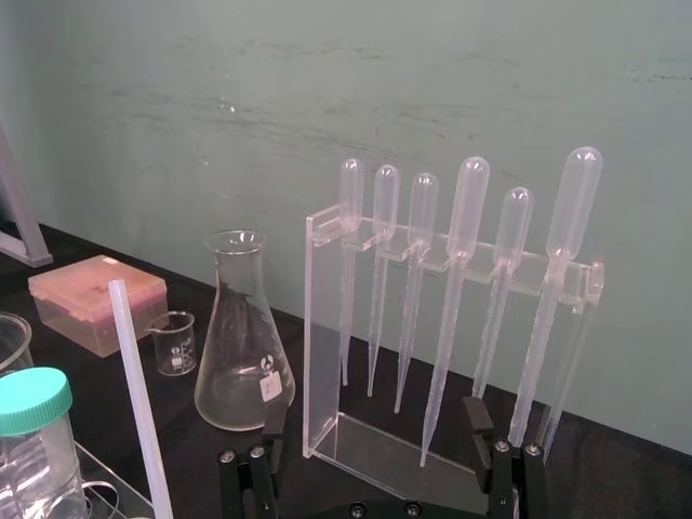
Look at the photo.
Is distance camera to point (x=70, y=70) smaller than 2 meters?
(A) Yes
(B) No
(A)
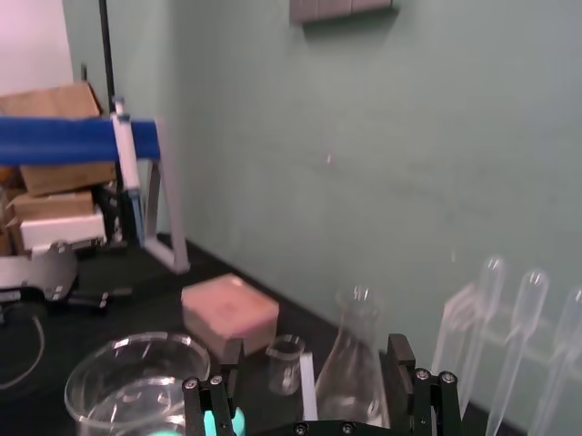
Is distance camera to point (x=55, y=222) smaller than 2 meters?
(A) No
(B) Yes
(B)
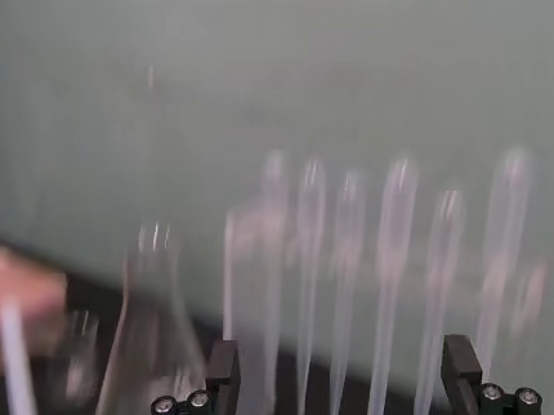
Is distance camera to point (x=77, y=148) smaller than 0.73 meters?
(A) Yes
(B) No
(B)
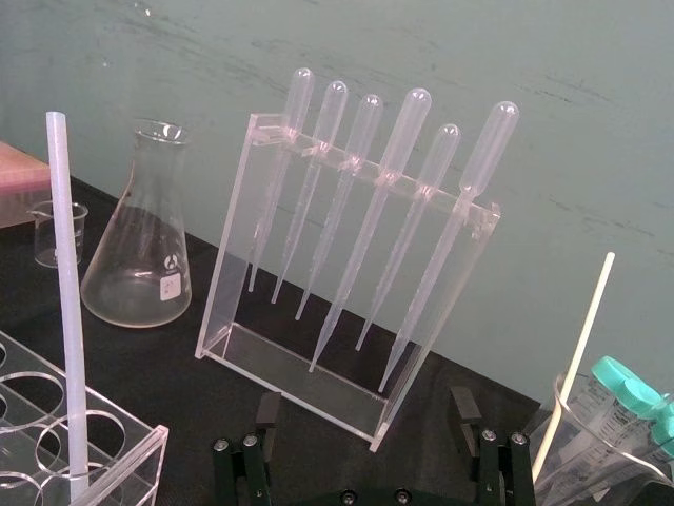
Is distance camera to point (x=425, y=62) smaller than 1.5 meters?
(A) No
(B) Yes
(B)
